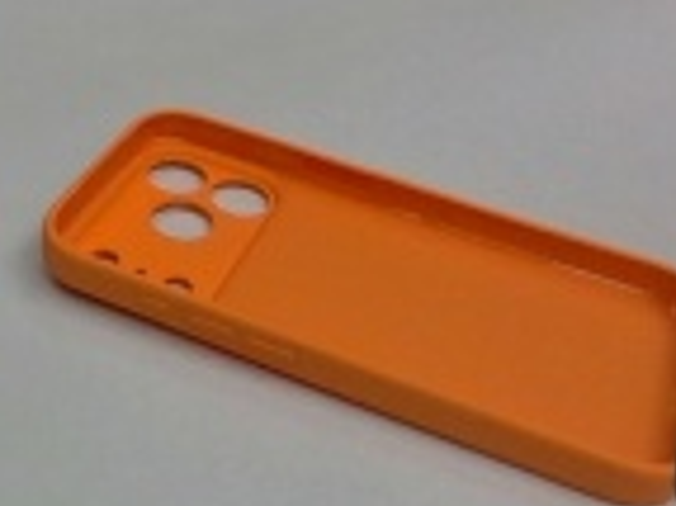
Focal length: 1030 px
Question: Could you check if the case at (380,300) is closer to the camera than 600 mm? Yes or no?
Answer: Yes

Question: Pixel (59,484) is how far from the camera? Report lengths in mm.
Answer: 200 mm

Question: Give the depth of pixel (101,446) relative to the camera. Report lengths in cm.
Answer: 21.0 cm

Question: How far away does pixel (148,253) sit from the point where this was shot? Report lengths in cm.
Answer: 25.9 cm

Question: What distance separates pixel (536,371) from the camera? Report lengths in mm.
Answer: 253 mm

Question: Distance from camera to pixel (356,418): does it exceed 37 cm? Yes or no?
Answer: No

